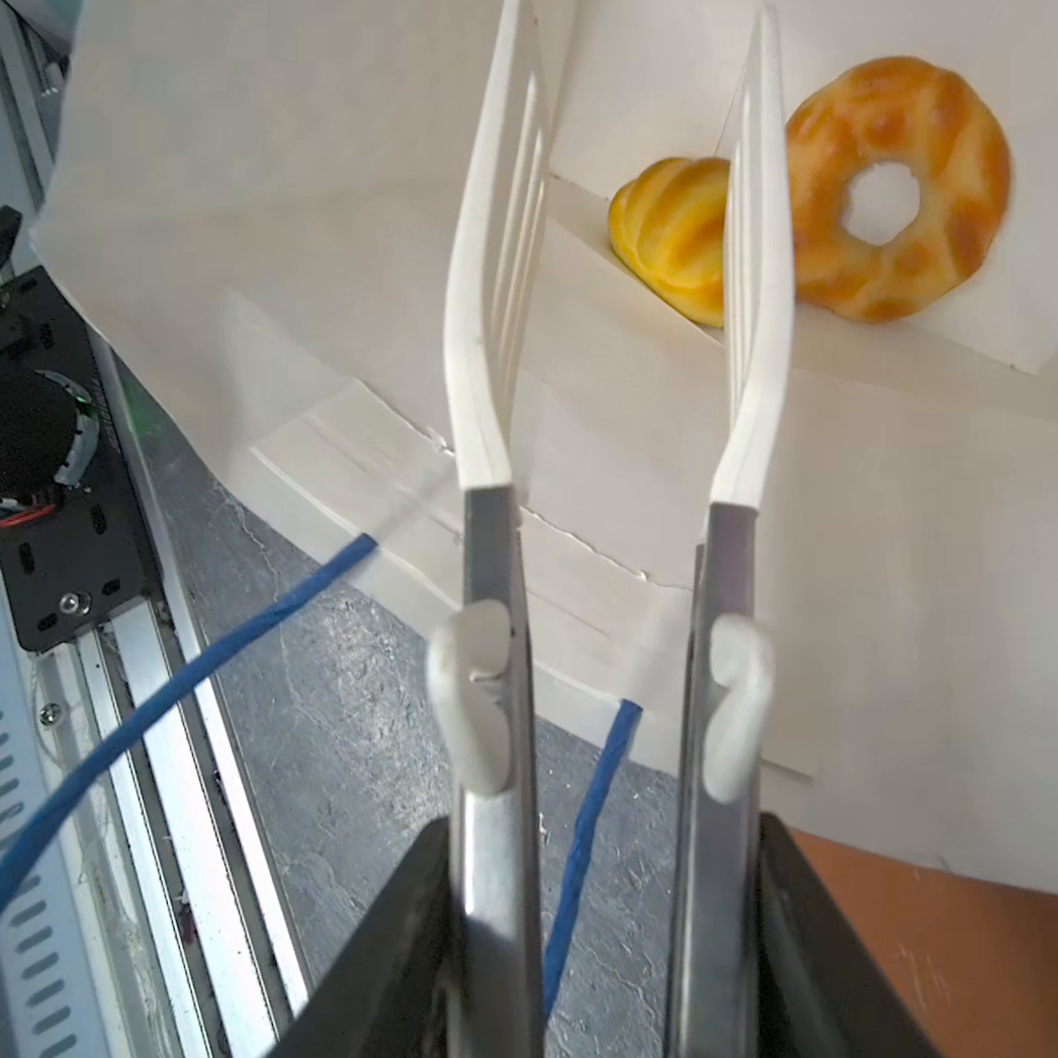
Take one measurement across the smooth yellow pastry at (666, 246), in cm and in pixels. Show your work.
Actual span ≈ 6.0 cm
Endpoints: (664, 299), (670, 159)
Span in the image = √((670 − 664)² + (299 − 159)²) = 140 px
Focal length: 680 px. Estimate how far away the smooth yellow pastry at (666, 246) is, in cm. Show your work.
Distance from the camera = focal length × actual span ÷ span in the image = 680 × 6.0 ÷ 140 = 29.1 cm
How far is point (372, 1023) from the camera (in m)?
0.063
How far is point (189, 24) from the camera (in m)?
0.161
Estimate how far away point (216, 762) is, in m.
0.329
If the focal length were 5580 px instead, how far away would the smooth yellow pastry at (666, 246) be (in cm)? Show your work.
Distance from the camera = focal length × actual span ÷ span in the image = 5580 × 6.0 ÷ 140 = 239.1 cm
